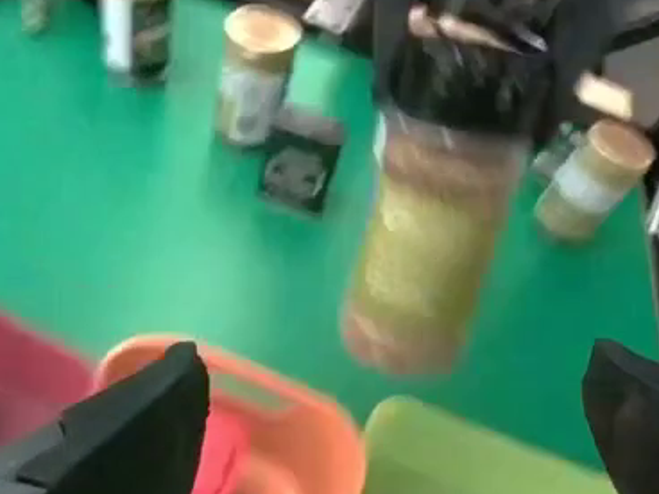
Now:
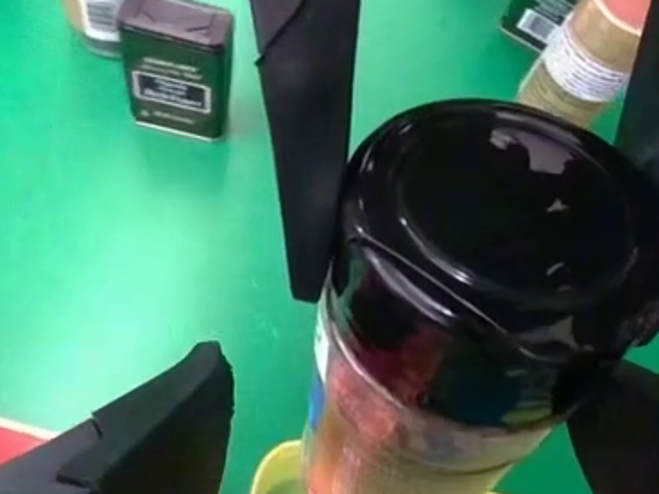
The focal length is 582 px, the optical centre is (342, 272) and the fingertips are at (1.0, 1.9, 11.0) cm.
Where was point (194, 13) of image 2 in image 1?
[322, 125]
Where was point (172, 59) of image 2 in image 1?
[302, 155]
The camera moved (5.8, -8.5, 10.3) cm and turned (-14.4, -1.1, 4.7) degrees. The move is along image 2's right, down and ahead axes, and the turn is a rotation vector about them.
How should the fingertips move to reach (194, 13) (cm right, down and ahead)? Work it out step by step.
Same point in image 1: (322, 125)
Lens distortion: small
With the camera's turn undone = (322, 125) rotated by (14.4, 1.1, -4.7) degrees = (312, -43)
Shift in x = 312 - 194 = 118 px
Pixels from centre = 312 - 342 = -30 px
Depth = (focal length * move right - pixels from centre * move ahead) / shift = (582 * 5.8 - (-30) * 10.3) / 118 = (3375.6 - (-309)) / 118 = 3684.6 / 118 = 31.2 cm
Right of the camera = (x - centre x) * depth / focal length = (194 - 342) * 31.2 / 582 = -7.9 cm
Down from the camera = (y - centre y) * depth / focal length = (13 - 272) * 31.2 / 582 = -13.9 cm
Offset = (right, down, depth) - fingertips = (-7.9, -13.9, 31.2) - (1.0, 1.9, 11.0) = (-8.9, -15.8, 20.2) cm
Is that point where the fingertips would close? no
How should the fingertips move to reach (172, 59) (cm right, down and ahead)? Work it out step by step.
Same point in image 1: (302, 155)
Lens distortion: small
With the camera's turn undone = (302, 155) rotated by (14.4, 1.1, -4.7) degrees = (294, -5)
Shift in x = 294 - 172 = 122 px
Pixels from centre = 294 - 342 = -48 px
Depth = (focal length * move right - pixels from centre * move ahead) / shift = (582 * 5.8 - (-48) * 10.3) / 122 = (3375.6 - (-494.4)) / 122 = 3870 / 122 = 31.7 cm
Right of the camera = (x - centre x) * depth / focal length = (172 - 342) * 31.7 / 582 = -9.3 cm
Down from the camera = (y - centre y) * depth / focal length = (59 - 272) * 31.7 / 582 = -11.6 cm
Offset = (right, down, depth) - fingertips = (-9.3, -11.6, 31.7) - (1.0, 1.9, 11.0) = (-10.3, -13.5, 20.7) cm
Is that point where the fingertips would close? no
